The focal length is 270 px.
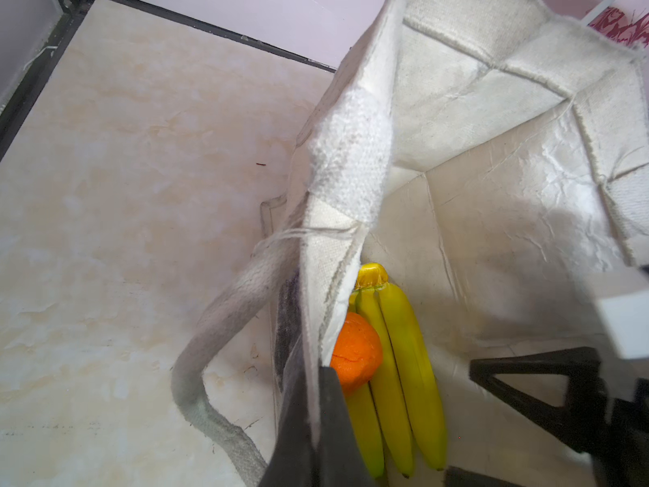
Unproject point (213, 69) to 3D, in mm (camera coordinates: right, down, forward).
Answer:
(-179, -261, 414)

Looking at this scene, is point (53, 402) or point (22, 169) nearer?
point (53, 402)

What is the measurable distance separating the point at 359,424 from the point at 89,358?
26.2 cm

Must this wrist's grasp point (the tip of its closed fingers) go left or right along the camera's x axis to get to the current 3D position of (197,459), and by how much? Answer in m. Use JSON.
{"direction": "left", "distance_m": 0.112}

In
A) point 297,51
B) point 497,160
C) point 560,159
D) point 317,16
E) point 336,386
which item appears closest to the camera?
point 336,386

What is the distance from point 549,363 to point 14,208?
0.50 metres

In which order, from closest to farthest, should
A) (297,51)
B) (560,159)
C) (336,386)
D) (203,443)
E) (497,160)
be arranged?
(336,386)
(560,159)
(497,160)
(203,443)
(297,51)

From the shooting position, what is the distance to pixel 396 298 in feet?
1.03

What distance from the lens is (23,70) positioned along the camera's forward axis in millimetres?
347

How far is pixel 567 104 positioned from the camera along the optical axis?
0.544 ft

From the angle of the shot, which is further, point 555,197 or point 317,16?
point 317,16

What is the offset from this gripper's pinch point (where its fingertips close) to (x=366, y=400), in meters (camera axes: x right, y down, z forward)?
(0.046, 0.098, 0.182)

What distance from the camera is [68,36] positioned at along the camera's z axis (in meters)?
0.36

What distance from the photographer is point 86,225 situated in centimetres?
28.0

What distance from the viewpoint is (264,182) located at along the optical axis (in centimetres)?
37.6

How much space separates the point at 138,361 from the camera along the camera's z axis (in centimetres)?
25.8

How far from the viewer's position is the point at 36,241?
10.24 inches

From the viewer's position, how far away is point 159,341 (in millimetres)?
269

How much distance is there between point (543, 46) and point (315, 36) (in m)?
0.47

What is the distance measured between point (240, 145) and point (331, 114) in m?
0.34

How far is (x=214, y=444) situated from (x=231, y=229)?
0.689 ft

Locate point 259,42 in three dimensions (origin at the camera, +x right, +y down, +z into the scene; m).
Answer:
(-0.120, -0.346, 0.476)

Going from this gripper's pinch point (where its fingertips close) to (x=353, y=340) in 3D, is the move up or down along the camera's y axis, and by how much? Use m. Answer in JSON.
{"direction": "down", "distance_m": 0.040}

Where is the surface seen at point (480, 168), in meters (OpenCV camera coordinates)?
(0.131, -0.060, 0.232)

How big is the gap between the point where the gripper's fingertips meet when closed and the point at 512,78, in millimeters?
176

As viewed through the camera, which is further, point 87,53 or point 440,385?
point 87,53

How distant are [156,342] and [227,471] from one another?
132 millimetres
